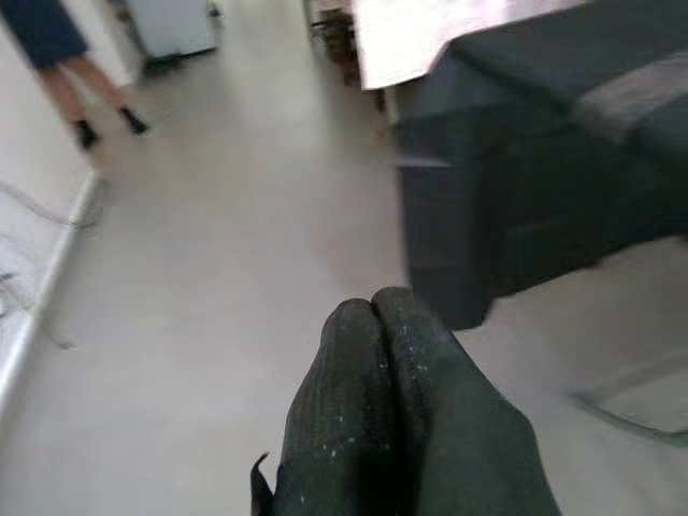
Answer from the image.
What's the depth of the spot at x=571, y=196 in this frame? Tell me briefly.

In this image, the depth of the spot at x=571, y=196 is roughly 80.9cm.

What's the depth of the spot at x=550, y=216 in this frame? Tell me briefly.

In this image, the depth of the spot at x=550, y=216 is roughly 82.6cm.

What's the depth of the spot at x=445, y=344 in this frame? Tell me briefly.

In this image, the depth of the spot at x=445, y=344 is roughly 7.2cm.

What's the depth of the spot at x=421, y=406 in this frame? Tell me briefly.

In this image, the depth of the spot at x=421, y=406 is roughly 6.3cm.

What's the depth of the spot at x=642, y=370 in this frame? Tell me briefly.

In this image, the depth of the spot at x=642, y=370 is roughly 87.2cm.

What's the depth of the spot at x=123, y=499 in this frame? Tell me briefly.

In this image, the depth of the spot at x=123, y=499 is roughly 81.6cm.

